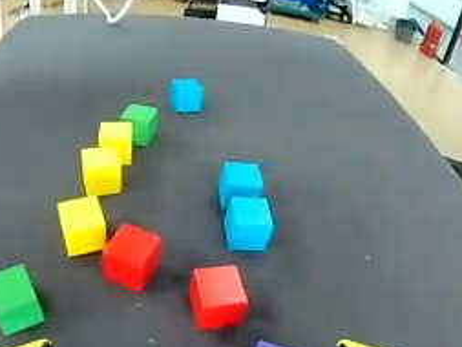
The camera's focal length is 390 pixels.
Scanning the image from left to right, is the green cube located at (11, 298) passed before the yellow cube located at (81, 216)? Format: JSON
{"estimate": "yes"}
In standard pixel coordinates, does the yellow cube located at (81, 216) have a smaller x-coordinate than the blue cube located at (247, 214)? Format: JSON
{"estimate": "yes"}
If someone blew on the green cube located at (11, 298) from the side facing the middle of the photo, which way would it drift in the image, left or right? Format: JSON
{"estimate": "left"}
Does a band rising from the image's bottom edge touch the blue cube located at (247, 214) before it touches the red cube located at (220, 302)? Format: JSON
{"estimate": "no"}
